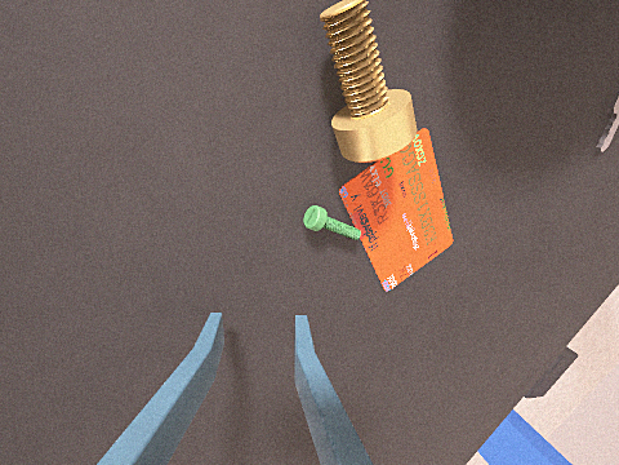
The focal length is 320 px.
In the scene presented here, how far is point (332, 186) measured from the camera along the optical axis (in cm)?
15.5

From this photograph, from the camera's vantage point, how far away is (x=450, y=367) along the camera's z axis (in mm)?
300

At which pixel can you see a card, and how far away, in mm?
(400, 211), 181 mm

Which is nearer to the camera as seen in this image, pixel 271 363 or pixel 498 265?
pixel 271 363

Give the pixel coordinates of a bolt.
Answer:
(320, 220)

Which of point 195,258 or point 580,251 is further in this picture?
point 580,251

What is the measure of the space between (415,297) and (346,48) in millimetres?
169

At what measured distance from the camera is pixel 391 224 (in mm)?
183

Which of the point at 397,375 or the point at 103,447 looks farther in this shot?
the point at 397,375

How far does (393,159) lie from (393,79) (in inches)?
1.43

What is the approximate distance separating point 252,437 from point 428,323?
151 millimetres

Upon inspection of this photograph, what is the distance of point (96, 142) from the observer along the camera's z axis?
4.05 inches

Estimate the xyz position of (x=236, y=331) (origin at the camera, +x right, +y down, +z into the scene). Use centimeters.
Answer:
(-4.0, 5.3, 17.0)

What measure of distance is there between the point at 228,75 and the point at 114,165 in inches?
2.06

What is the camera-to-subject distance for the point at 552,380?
116.2 centimetres

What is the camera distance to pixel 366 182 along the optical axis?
0.531 feet

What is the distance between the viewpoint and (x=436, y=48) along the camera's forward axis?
0.479 feet

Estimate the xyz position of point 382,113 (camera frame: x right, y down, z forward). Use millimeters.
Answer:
(26, -44, 120)

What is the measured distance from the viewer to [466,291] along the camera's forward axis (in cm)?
25.1
